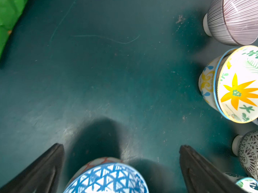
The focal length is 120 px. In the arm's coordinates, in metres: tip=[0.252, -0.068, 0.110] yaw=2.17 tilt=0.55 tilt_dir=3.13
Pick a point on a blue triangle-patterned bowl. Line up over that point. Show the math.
Blue triangle-patterned bowl: pixel (105, 178)
Spot straight below the gripper: (101, 116)
Offset right in the picture ~ -0.003 m
Offset up in the picture ~ -0.057 m
Picture right, in the arm's axes = (cos(yaw), sin(yaw)) = (cos(2.17), sin(2.17)) = (-0.564, 0.826)
Picture up, in the arm's axes = (-sin(yaw), cos(yaw)) = (-0.826, -0.564)
Move = offset right * picture right + offset up * picture up = -0.003 * (-0.564, 0.826) + (-0.057) * (-0.826, -0.564) = (0.049, 0.030) m
New position = tip + move = (0.252, -0.068) + (0.049, 0.030) = (0.301, -0.038) m
Distance to move = sqrt(0.049**2 + 0.030**2) = 0.057 m
Lined up before the move (within 0.02 m)? 0.057 >= 0.02, so no
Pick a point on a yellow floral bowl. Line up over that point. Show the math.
Yellow floral bowl: pixel (243, 85)
Spot straight below the gripper: (101, 116)
Offset right in the picture ~ 0.268 m
Offset up in the picture ~ 0.043 m
Picture right, in the arm's axes = (cos(yaw), sin(yaw)) = (cos(2.17), sin(2.17)) = (-0.564, 0.826)
Picture up, in the arm's axes = (-sin(yaw), cos(yaw)) = (-0.826, -0.564)
Move = offset right * picture right + offset up * picture up = 0.268 * (-0.564, 0.826) + 0.043 * (-0.826, -0.564) = (-0.187, 0.197) m
New position = tip + move = (0.252, -0.068) + (-0.187, 0.197) = (0.065, 0.129) m
Distance to move = sqrt((-0.187)**2 + 0.197**2) = 0.272 m
Lined up before the move (within 0.02 m)? 0.272 >= 0.02, so no
